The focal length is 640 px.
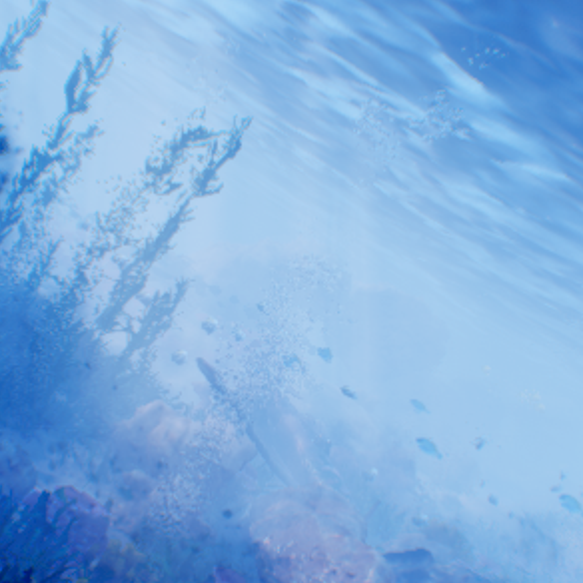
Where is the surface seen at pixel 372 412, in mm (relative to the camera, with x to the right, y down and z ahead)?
(5349, 8184, 42258)

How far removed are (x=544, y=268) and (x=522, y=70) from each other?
55.4 feet

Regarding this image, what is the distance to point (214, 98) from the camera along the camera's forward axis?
3695 centimetres

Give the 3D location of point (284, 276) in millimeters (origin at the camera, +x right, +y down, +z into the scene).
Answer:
(-510, -845, 42281)

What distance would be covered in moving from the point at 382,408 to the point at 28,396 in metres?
32.6

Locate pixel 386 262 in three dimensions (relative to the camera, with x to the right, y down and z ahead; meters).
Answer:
(8.82, -2.51, 60.41)

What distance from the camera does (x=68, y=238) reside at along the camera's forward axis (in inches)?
1402

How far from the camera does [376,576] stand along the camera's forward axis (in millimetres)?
11215

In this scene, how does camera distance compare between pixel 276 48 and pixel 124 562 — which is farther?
pixel 276 48

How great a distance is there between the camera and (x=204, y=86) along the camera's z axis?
1401 inches

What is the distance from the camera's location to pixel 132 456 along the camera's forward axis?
48.7 ft

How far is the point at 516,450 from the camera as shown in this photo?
2385 inches

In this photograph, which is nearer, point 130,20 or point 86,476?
point 86,476

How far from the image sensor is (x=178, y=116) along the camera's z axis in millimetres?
50270

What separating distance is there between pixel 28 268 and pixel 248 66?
13115mm

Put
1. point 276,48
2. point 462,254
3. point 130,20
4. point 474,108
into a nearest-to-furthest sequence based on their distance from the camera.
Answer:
point 474,108 < point 276,48 < point 130,20 < point 462,254

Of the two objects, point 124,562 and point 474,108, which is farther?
point 474,108

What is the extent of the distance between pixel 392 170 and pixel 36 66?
6050 cm

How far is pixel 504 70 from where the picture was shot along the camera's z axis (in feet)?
51.8

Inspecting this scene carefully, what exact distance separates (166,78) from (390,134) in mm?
19515

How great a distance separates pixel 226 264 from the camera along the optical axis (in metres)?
40.0

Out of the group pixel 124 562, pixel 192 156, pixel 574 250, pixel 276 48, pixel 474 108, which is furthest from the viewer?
pixel 192 156

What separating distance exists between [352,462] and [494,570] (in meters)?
6.16
